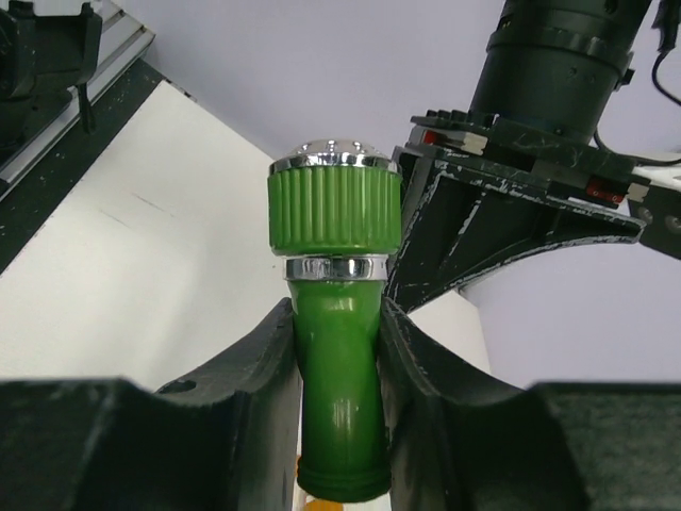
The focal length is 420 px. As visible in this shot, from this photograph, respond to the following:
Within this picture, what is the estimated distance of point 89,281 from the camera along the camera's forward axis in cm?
34.8

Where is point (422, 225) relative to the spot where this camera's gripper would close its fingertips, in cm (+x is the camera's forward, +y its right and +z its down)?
(3.4, 3.7, -3.3)

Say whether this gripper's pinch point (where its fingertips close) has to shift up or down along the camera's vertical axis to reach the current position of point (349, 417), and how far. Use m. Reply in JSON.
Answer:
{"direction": "down", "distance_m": 0.020}

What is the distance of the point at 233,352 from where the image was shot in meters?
0.095

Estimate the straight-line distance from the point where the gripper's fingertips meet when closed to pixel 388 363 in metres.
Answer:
0.057

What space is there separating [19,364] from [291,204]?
29.6cm

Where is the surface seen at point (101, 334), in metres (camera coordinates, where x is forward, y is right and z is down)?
(0.334, -0.195, 0.060)

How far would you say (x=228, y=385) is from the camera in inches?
2.95

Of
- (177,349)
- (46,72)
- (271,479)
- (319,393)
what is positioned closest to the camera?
(271,479)

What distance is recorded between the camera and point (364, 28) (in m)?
0.554

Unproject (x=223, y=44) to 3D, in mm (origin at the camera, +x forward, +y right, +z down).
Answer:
(580, -166, -305)

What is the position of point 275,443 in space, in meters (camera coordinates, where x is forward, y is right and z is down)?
(0.077, -0.012, 0.034)

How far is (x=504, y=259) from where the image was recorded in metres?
0.187

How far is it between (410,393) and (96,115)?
19.76 inches

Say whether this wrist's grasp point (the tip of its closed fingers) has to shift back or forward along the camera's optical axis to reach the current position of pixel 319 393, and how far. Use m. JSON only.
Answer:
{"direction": "back", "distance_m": 0.047}

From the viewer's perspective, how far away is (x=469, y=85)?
1.979ft

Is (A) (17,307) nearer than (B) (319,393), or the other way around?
(B) (319,393)

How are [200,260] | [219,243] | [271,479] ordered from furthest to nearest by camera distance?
[219,243], [200,260], [271,479]

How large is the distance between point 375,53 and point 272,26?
144 mm

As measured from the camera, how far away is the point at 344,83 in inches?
24.08

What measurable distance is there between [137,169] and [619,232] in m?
0.438

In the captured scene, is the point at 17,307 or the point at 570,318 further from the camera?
the point at 570,318

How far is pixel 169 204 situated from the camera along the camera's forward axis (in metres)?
0.448

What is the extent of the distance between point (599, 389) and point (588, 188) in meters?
0.178

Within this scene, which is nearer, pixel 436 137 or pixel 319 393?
pixel 319 393

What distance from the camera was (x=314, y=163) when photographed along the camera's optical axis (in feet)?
0.324

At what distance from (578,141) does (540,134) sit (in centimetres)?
1.7
